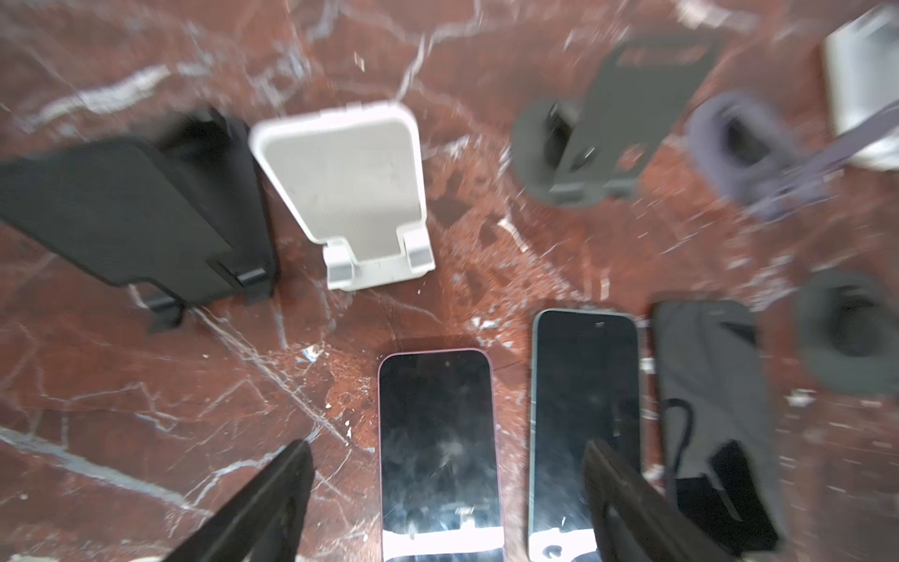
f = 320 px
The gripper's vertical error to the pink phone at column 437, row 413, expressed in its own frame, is 2.7 inches down.
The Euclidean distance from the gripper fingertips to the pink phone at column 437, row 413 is 4.1 inches.
